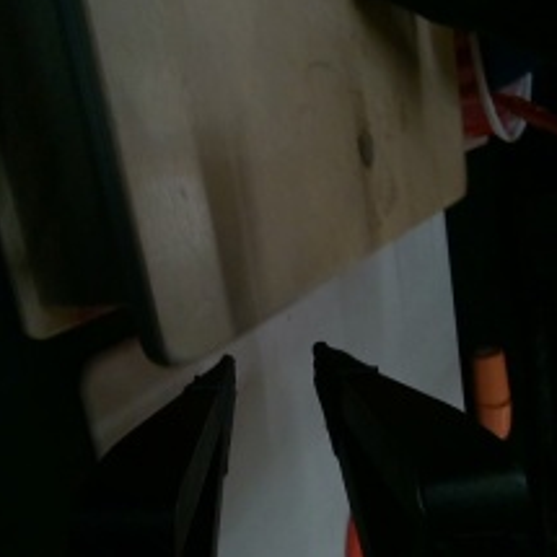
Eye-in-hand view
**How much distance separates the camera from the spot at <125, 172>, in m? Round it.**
Approx. 0.07 metres

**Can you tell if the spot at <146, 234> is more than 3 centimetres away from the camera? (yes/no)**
Yes

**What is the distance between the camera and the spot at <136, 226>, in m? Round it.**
Approx. 0.07 metres

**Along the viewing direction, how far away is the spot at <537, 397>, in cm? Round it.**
Approx. 62 centimetres

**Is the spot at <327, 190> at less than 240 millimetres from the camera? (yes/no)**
Yes

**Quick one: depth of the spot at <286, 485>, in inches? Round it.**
Approx. 10 inches

